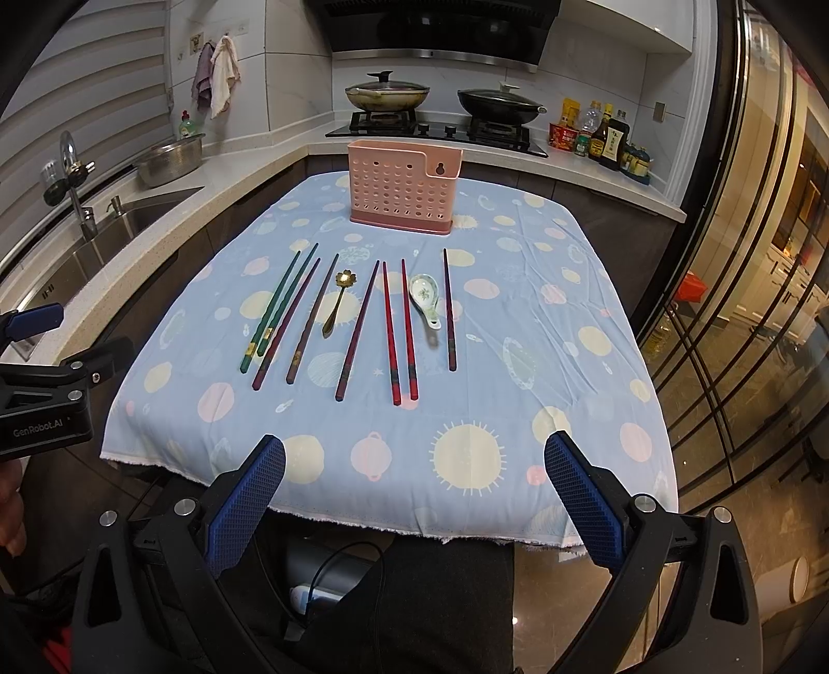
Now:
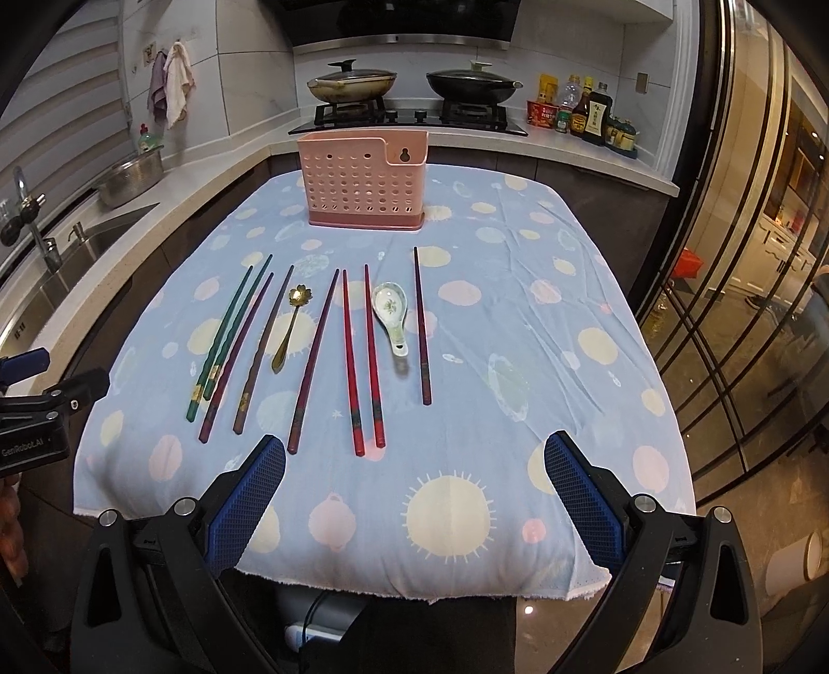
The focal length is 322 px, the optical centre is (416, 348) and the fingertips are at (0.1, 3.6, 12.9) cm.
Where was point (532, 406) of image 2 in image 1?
[537, 380]
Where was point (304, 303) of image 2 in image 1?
[349, 285]
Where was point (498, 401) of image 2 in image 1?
[510, 373]
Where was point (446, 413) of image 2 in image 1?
[468, 378]
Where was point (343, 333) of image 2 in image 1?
[384, 311]
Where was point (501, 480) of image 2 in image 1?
[511, 432]
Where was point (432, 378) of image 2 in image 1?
[457, 351]
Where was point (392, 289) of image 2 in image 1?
[426, 280]
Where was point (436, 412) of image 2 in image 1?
[459, 376]
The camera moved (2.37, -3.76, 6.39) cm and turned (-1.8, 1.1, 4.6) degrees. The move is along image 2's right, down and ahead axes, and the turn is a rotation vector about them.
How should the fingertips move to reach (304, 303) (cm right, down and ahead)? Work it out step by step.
Match in image 1: (349, 285)
Lens distortion: too large to triangulate
Depth: about 34.7 cm
Right of the camera: about -12.7 cm
Down from the camera: about -5.1 cm
From the fingertips = (right, down, depth) - fingertips = (-12.7, -5.1, 34.7) - (0.1, 3.6, 12.9) = (-12.8, -8.7, 21.8) cm
Would the fingertips close on that exact spot? no
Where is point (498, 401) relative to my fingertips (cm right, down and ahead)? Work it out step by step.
Match in image 1: (510, 373)
Lens distortion: small
With the camera's turn undone = (510, 373) rotated by (1.8, -1.1, -4.6) degrees = (504, 355)
Shift in y = 355 - 401 = -46 px
Pixels from centre = 355 - 348 = 7 px
Depth = (focal length * move down - pixels from centre * move ahead) / shift = (322 * (-3.76) - 7 * 6.39) / (-46) = (-1210.72 - 44.73) / (-46) = -1255.45 / (-46) = 27.3 cm
Right of the camera: about 7.1 cm
Down from the camera: about 4.6 cm
From the fingertips = (right, down, depth) - fingertips = (7.1, 4.6, 27.3) - (0.1, 3.6, 12.9) = (7.0, 1.0, 14.4) cm
Would the fingertips close on that exact spot? no
